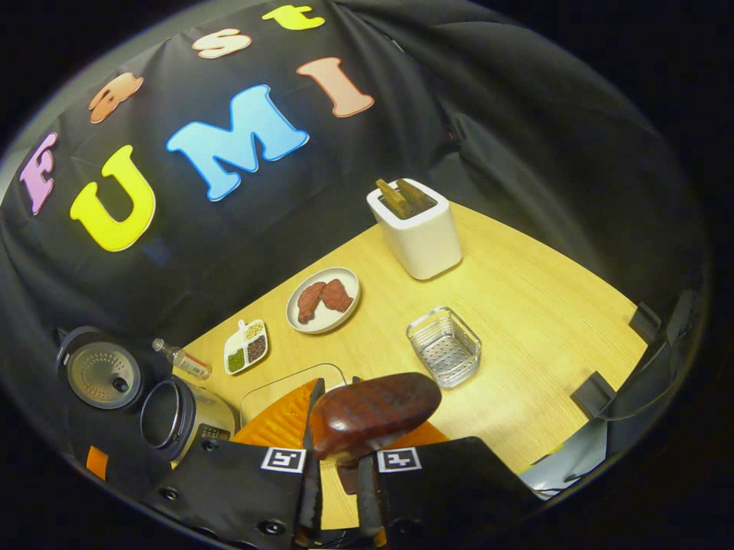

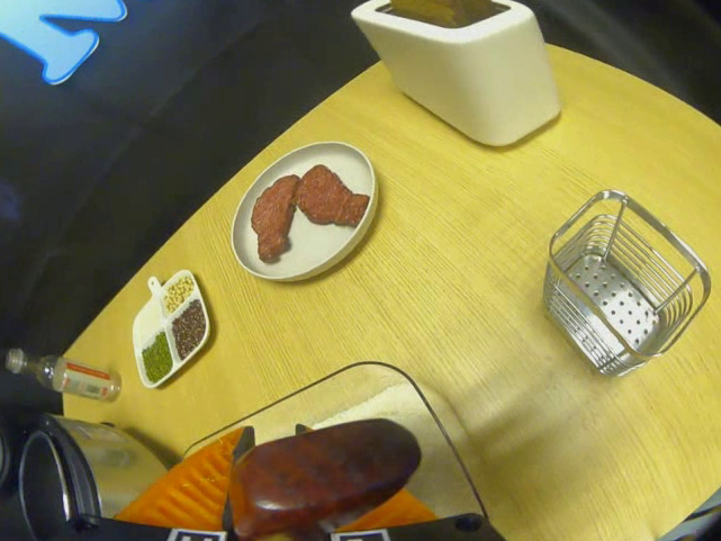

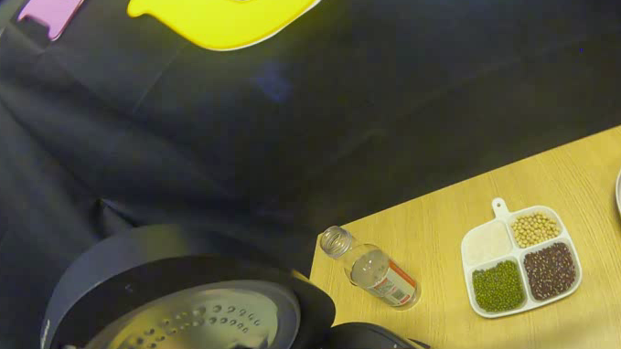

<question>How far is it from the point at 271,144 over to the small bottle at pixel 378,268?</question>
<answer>34.5 centimeters</answer>
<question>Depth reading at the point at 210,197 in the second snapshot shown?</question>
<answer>62.2 centimeters</answer>
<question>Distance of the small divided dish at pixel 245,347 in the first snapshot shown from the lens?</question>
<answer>55.6 centimeters</answer>
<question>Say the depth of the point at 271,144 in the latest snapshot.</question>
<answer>57.3 centimeters</answer>
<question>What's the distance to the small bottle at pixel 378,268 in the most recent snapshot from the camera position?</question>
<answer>34.1 centimeters</answer>
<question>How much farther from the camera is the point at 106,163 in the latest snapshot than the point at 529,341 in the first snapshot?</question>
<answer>30.2 centimeters</answer>
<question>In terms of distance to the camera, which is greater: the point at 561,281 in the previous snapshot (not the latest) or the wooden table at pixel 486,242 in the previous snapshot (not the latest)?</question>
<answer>the wooden table at pixel 486,242 in the previous snapshot (not the latest)</answer>
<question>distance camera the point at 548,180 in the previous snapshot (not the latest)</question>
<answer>29.9 centimeters</answer>
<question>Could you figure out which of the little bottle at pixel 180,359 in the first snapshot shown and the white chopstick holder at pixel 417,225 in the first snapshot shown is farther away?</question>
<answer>the little bottle</answer>
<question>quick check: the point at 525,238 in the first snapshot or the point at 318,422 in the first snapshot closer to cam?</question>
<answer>the point at 318,422 in the first snapshot</answer>
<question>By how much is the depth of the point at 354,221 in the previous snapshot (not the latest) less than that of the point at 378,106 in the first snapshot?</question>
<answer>28.6 centimeters</answer>
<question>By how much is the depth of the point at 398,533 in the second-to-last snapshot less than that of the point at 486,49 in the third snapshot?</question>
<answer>30.8 centimeters</answer>
